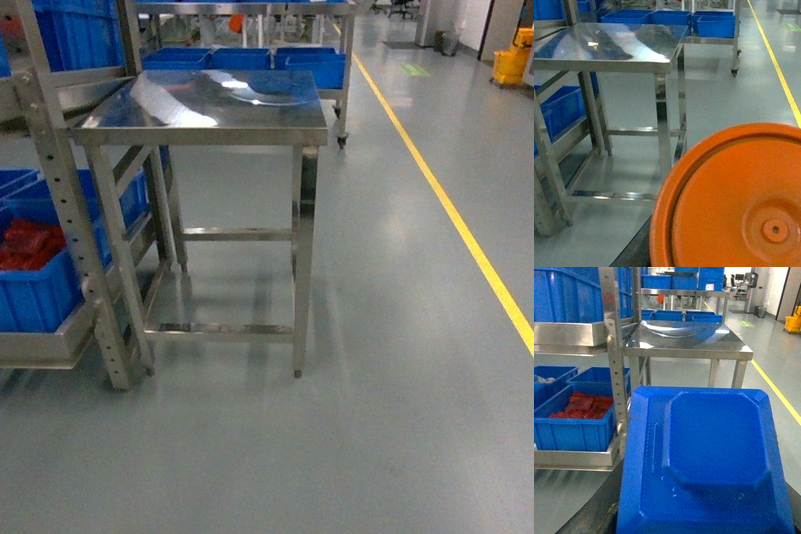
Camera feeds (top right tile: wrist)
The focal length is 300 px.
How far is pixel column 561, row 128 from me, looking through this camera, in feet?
5.5
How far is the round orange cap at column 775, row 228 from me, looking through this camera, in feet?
0.2
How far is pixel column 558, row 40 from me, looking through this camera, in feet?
4.0
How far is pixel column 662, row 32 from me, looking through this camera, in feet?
4.4
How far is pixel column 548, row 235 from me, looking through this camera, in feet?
4.5
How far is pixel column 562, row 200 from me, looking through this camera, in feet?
4.4
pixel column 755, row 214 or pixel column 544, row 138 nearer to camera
pixel column 755, row 214
